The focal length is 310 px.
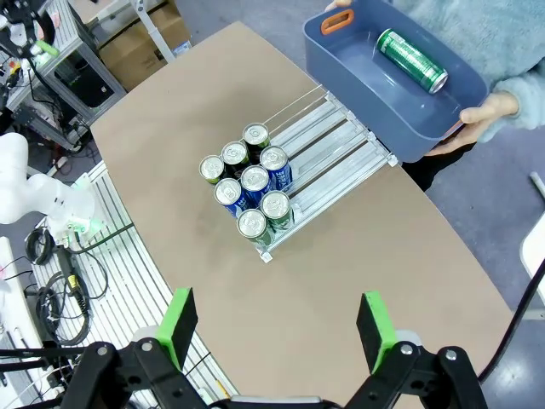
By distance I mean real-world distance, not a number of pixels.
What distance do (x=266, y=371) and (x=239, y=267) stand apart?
0.24m

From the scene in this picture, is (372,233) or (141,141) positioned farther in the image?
(141,141)

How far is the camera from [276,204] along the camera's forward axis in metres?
0.54

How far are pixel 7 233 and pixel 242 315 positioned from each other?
2.39 meters

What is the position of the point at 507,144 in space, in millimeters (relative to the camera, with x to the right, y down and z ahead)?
(1512, -435, 1526)

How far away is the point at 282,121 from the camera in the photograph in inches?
29.32

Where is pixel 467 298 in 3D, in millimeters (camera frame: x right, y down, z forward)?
(437, 194, 572)

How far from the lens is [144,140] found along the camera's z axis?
793 millimetres

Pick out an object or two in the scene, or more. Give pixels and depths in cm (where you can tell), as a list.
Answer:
- dispenser (341, 149): 69.7 cm
- bin (341, 60)

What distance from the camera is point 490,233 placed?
1.43m

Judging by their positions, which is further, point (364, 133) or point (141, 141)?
point (141, 141)

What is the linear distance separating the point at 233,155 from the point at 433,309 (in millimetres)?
533

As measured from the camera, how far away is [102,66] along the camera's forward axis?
5.029 feet

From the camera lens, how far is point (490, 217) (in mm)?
1449

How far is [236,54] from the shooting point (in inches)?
32.64

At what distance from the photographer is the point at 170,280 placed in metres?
0.68

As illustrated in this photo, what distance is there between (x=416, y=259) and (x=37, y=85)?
6.403ft

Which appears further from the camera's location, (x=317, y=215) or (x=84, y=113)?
(x=84, y=113)
